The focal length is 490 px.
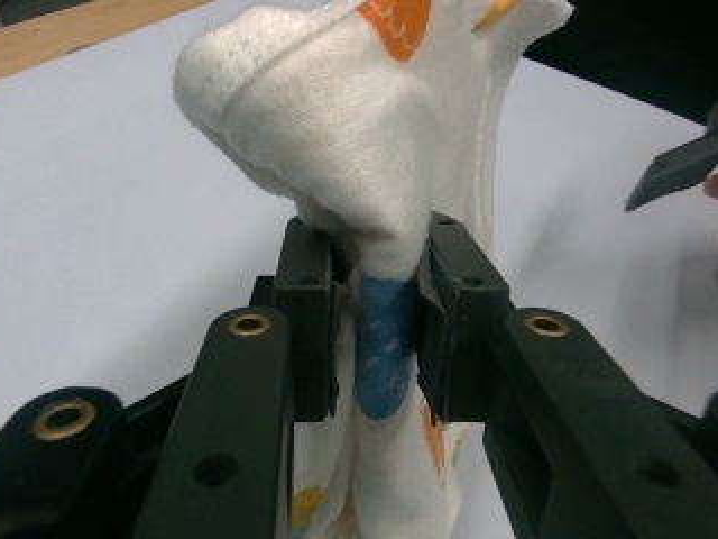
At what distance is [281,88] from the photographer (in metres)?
0.07

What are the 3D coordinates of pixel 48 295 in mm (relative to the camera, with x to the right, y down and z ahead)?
(-136, 11, 206)

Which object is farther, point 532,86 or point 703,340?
point 532,86

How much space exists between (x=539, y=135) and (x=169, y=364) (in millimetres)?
308

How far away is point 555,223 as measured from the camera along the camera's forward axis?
1.003 ft

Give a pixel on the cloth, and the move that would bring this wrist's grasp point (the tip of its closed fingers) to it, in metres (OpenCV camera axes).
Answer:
(366, 144), offset (0.002, -0.016, -0.027)

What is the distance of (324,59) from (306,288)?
36 millimetres

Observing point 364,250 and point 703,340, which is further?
point 703,340

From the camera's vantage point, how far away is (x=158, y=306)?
21.3 cm

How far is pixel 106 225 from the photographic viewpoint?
23.8 cm

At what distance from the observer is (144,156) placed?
10.92 inches

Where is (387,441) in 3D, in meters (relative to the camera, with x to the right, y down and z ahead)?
(0.006, 0.038, 0.109)

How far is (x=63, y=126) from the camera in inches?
11.06

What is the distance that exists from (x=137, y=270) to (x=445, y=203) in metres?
0.16

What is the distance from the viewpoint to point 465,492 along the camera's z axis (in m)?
0.18

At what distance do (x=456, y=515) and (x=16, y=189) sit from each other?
256 mm

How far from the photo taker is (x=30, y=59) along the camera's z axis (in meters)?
0.35

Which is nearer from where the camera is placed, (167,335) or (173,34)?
(167,335)
